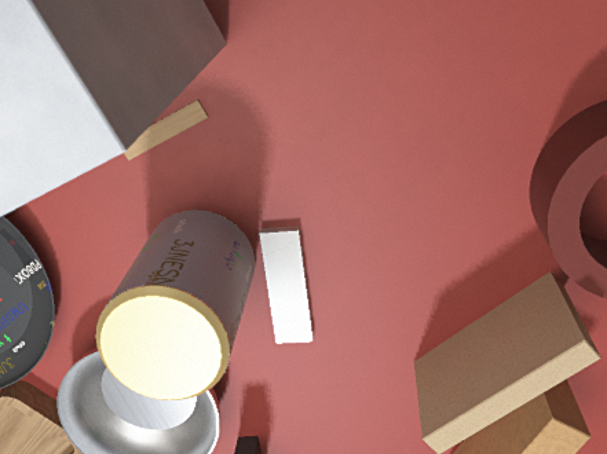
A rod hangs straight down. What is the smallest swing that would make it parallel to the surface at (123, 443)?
About 47 deg.
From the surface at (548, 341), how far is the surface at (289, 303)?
About 6.5 in.
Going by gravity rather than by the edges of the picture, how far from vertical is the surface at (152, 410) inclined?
About 90 deg.
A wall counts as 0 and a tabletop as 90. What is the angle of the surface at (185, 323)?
About 90 deg.
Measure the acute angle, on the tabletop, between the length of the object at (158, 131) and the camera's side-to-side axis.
About 29 deg.
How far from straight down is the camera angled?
About 25 deg.
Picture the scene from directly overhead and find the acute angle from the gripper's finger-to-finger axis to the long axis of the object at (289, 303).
About 81 deg.
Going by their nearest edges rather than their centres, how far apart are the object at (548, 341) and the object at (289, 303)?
About 2.9 in.
